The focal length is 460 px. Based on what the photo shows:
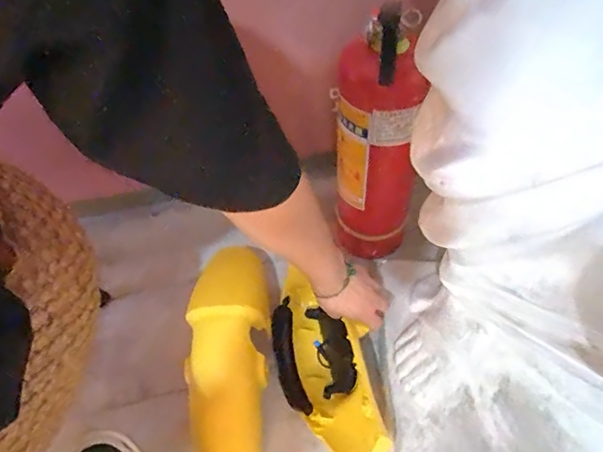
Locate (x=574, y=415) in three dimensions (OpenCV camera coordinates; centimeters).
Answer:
(33.8, 23.3, 56.4)

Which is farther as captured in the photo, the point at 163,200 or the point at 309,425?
the point at 163,200

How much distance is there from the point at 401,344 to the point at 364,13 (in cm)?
43.9

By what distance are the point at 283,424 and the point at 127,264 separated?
43.2 cm

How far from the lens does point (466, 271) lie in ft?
1.85

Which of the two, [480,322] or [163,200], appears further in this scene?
[163,200]

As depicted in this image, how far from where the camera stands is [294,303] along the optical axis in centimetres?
76.4

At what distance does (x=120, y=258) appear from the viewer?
88.3cm

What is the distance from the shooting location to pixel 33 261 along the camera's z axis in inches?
19.59

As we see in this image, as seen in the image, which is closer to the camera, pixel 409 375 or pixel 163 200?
pixel 409 375

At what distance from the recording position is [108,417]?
688 millimetres

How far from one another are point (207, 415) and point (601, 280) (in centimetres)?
48.8

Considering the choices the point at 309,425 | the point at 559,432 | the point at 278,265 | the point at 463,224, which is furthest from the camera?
the point at 278,265

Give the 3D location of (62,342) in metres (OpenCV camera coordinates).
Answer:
(-0.253, 0.123, 0.489)

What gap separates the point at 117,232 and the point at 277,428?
0.47 metres

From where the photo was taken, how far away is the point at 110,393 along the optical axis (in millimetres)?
711

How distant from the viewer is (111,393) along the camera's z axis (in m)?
0.71

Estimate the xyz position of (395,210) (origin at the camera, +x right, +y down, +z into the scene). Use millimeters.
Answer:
(151, -25, 730)

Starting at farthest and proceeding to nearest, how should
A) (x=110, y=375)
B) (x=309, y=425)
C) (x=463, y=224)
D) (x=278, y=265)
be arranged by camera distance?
(x=278, y=265), (x=110, y=375), (x=309, y=425), (x=463, y=224)

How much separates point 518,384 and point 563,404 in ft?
0.17

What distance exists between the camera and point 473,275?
55.9cm

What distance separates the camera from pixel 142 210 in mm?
880

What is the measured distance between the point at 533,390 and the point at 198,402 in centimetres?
43.8
